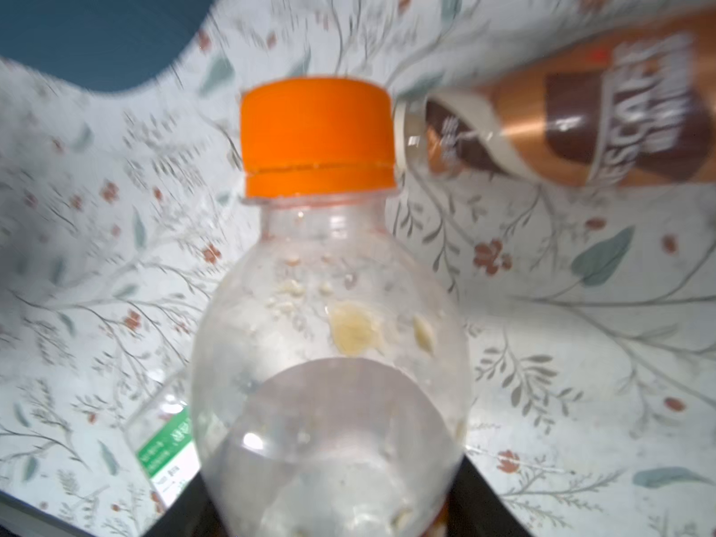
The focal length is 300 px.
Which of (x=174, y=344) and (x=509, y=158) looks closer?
(x=509, y=158)

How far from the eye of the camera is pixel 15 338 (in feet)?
0.843

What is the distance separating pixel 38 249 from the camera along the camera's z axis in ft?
0.804

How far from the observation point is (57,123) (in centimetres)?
23.4

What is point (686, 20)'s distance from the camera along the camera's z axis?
104 millimetres

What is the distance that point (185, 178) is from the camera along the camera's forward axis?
208mm

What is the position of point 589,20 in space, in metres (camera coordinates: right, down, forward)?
(0.114, -0.115, 0.153)

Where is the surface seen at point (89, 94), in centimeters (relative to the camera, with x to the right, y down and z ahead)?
(-21.4, -13.0, 22.5)

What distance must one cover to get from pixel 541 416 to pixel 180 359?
0.234 meters

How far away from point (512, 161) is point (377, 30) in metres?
0.113

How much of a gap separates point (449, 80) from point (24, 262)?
0.367 metres

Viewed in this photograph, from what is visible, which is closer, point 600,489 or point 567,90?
point 567,90

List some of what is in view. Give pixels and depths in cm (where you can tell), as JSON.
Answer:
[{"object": "brown-label bottle", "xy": [600, 102], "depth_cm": 10.8}, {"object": "orange-capped bottle", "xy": [326, 298]}]

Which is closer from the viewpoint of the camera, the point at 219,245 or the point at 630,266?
the point at 630,266

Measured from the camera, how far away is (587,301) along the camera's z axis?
160mm

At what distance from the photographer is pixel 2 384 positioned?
0.264 m

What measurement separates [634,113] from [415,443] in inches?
4.82

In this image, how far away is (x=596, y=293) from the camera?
0.520ft
